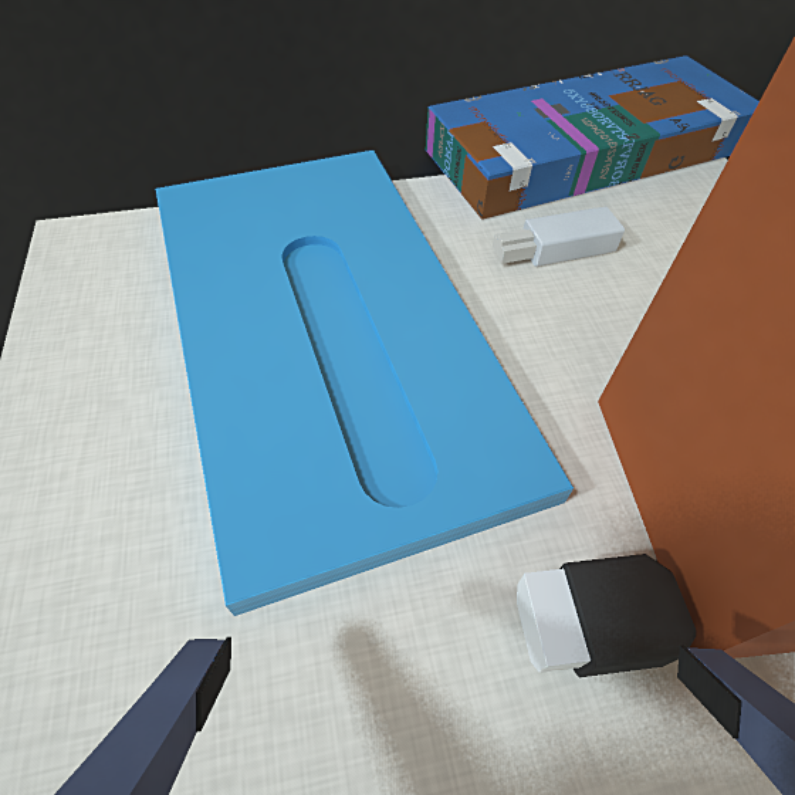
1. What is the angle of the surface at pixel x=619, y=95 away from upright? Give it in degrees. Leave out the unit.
90
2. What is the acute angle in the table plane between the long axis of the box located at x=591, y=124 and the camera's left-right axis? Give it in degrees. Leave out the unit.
23
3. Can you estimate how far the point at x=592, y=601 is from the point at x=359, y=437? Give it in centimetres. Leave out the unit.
8
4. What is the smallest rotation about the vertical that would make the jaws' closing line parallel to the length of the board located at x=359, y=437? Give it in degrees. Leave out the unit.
70
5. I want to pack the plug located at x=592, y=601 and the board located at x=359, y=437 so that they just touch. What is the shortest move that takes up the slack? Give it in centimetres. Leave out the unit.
2
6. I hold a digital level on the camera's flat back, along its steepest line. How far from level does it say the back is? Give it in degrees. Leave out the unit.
36
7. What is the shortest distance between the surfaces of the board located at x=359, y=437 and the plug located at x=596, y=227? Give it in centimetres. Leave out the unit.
3
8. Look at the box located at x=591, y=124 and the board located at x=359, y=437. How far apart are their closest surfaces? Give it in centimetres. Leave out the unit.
3
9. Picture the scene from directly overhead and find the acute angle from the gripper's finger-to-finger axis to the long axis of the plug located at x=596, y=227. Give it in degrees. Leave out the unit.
16
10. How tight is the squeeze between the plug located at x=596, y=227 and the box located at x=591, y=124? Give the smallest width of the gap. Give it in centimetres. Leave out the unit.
2
